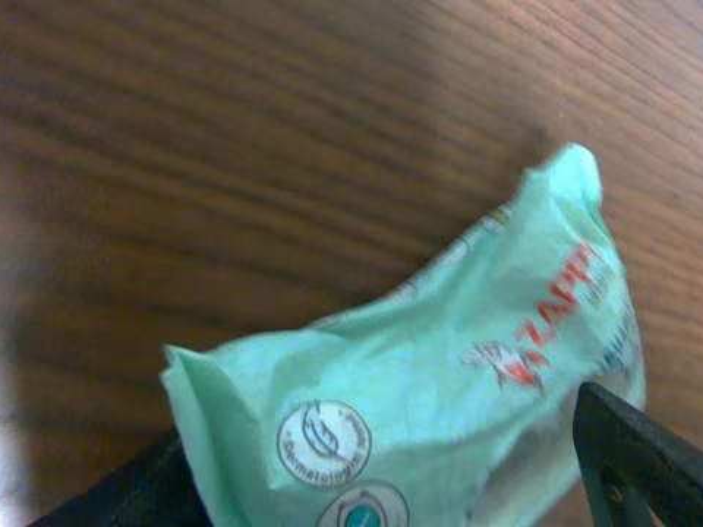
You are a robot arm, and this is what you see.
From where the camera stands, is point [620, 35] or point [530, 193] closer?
point [530, 193]
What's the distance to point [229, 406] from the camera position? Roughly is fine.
about 76 mm
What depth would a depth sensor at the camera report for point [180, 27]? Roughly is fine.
about 99 mm
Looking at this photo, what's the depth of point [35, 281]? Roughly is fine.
about 89 mm
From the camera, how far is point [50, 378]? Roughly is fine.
about 90 mm
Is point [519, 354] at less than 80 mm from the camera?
no
